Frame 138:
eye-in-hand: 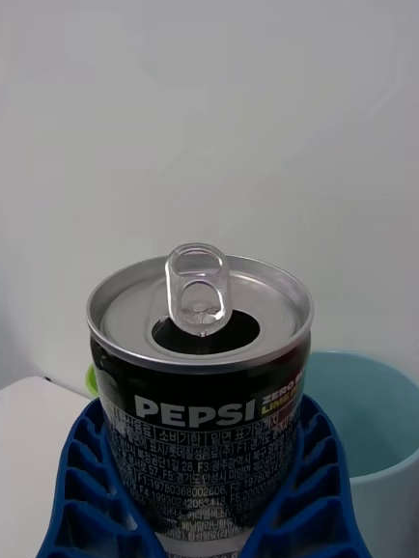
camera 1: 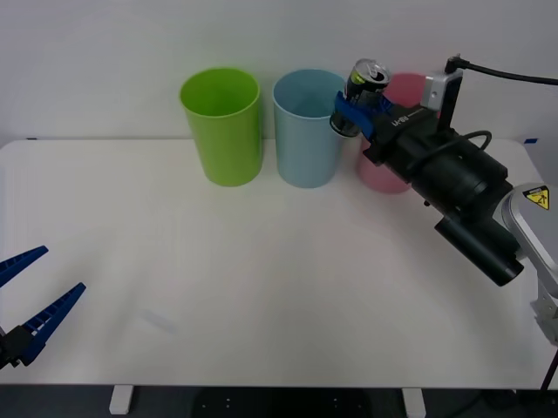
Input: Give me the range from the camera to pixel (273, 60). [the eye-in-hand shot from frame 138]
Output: 13 inches
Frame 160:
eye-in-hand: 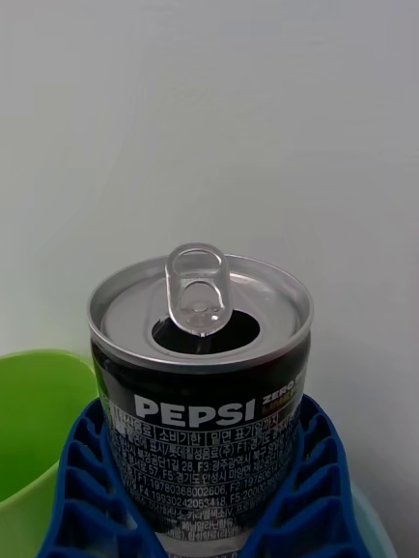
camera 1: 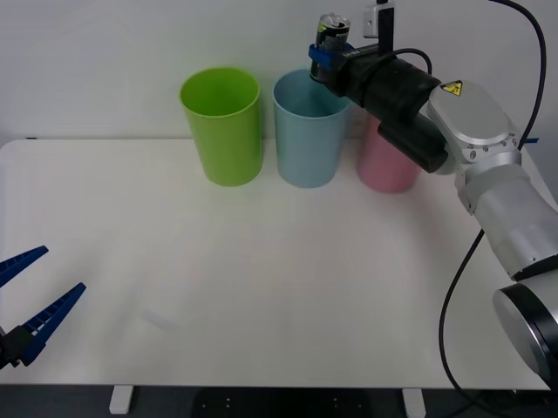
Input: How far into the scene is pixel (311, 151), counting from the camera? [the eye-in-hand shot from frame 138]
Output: 13 inches
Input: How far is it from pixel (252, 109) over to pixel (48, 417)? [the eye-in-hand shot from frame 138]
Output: 27 inches
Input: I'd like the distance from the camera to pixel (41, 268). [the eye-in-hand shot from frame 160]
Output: 13 inches
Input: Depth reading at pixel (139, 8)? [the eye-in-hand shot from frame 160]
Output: 7 inches
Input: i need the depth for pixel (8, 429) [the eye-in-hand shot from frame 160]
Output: 14 inches
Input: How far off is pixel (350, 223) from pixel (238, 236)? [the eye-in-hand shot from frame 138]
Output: 5 inches
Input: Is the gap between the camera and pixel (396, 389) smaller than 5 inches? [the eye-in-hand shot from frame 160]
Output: no
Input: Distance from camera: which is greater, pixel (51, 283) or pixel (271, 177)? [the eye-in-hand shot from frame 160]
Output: pixel (51, 283)
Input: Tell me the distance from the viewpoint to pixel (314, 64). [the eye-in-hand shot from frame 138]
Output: 12 inches
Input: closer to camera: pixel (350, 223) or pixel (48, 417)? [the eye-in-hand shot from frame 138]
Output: pixel (350, 223)
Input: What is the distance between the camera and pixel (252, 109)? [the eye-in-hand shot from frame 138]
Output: 14 inches
